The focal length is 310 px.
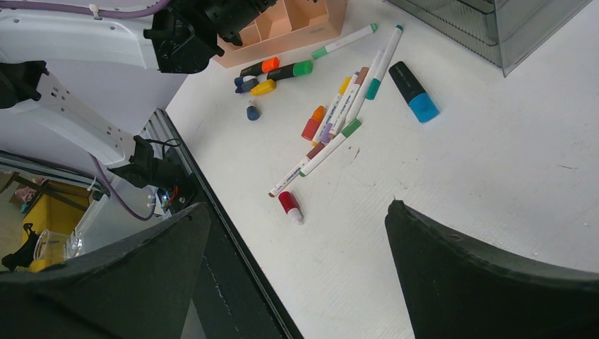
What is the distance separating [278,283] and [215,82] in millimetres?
519

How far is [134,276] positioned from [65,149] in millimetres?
968

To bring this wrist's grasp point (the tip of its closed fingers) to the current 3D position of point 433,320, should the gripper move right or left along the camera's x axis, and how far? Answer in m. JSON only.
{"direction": "right", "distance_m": 0.045}

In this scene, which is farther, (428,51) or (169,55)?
(428,51)

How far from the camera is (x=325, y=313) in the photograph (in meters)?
0.394

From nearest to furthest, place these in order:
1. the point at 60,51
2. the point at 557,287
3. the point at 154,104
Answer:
the point at 557,287, the point at 60,51, the point at 154,104

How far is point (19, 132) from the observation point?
75.1 cm

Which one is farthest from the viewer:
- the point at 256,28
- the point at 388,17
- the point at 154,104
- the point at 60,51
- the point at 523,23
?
the point at 154,104

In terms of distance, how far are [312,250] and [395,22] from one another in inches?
14.66

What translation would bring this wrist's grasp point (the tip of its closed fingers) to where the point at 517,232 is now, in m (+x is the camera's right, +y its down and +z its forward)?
(0.218, 0.042, 0.152)

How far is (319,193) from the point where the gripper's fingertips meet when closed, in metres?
0.311

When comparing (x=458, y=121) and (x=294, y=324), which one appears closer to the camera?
(x=458, y=121)

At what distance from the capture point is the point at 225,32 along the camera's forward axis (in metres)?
0.362

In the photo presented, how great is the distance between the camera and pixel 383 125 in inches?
16.96

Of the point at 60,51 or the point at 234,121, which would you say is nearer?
the point at 60,51

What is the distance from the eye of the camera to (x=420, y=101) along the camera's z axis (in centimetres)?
38.9

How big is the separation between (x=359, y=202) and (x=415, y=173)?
8.2cm

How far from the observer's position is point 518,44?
32.0cm

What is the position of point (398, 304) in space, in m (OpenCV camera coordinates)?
(0.112, 0.150, 0.346)

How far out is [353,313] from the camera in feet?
1.220

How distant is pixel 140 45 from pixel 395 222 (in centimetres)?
36.8

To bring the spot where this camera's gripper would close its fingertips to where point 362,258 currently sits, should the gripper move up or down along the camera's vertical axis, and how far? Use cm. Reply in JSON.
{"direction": "down", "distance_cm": 9.2}

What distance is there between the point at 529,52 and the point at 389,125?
173mm

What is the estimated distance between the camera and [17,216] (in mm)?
2975

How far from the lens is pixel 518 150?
0.323 meters

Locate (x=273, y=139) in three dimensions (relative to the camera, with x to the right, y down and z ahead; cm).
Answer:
(-4.8, -6.0, 55.7)

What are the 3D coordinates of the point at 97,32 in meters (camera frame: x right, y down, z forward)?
(-0.234, -0.161, 0.349)
